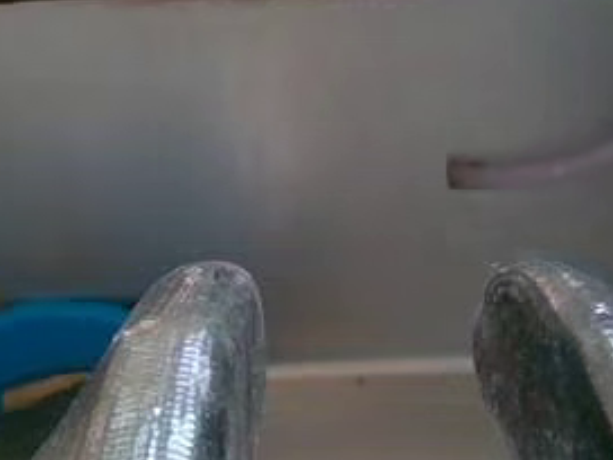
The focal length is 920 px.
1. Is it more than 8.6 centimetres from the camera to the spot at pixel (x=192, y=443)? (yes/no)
no
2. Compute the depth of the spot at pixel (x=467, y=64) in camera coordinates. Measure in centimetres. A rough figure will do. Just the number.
38
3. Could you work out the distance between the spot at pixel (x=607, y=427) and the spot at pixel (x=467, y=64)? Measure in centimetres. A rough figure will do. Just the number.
33
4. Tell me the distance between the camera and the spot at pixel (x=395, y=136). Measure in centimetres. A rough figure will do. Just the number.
40
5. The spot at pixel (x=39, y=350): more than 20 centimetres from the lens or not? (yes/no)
yes
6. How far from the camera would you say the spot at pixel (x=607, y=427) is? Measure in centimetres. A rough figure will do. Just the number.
7
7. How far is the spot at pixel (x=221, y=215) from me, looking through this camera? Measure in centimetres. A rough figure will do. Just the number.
43
